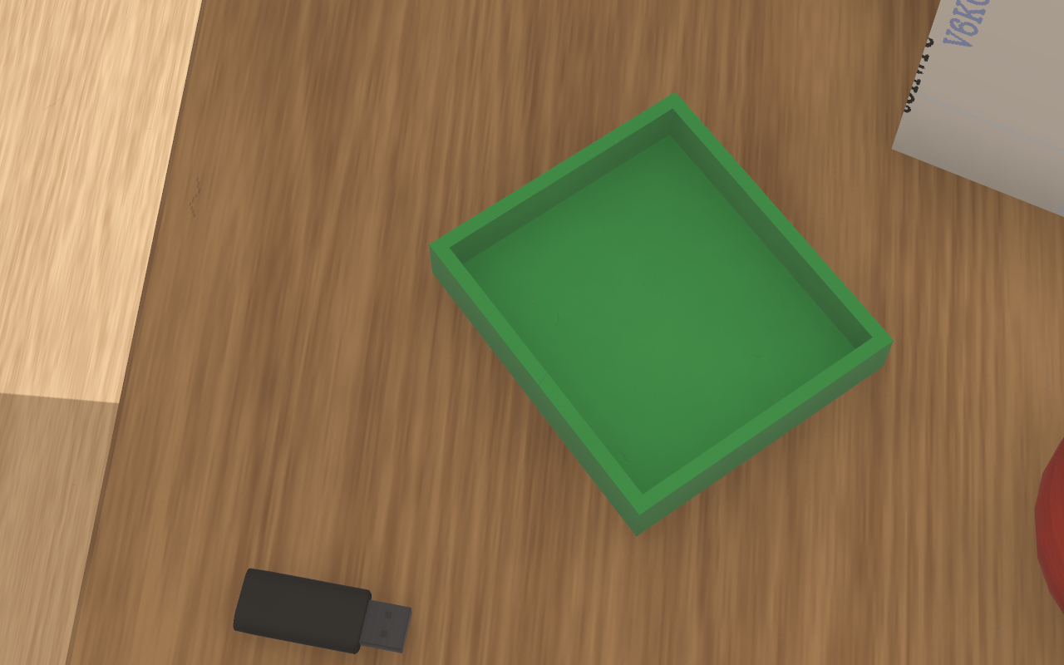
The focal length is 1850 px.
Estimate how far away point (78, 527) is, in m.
1.243
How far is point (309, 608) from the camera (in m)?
0.503
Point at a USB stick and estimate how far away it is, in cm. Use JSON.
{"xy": [318, 613], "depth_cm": 50.3}
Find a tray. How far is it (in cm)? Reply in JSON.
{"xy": [658, 310], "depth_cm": 54.8}
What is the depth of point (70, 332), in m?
1.305
